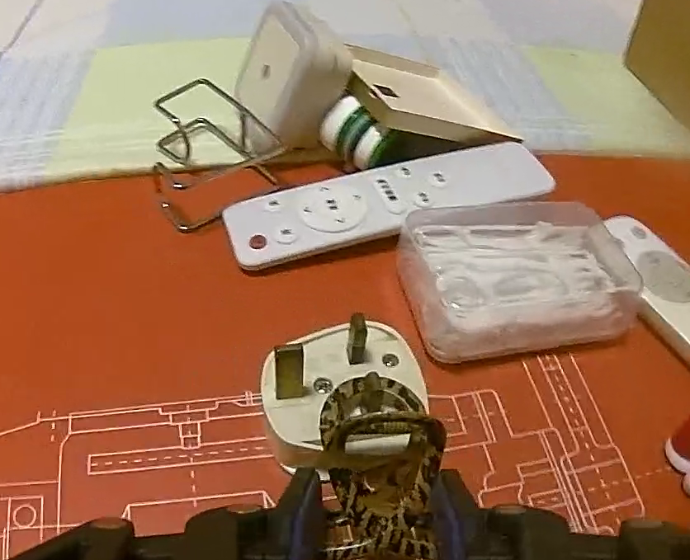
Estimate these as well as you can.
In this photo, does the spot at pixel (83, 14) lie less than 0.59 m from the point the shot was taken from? yes
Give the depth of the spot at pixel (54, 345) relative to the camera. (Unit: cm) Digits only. 21.3
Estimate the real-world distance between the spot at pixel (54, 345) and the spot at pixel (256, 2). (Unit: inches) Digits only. 12.5
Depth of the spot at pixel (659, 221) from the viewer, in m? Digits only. 0.291
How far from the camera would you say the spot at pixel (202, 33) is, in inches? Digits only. 15.2
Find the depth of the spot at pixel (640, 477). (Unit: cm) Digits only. 19.0
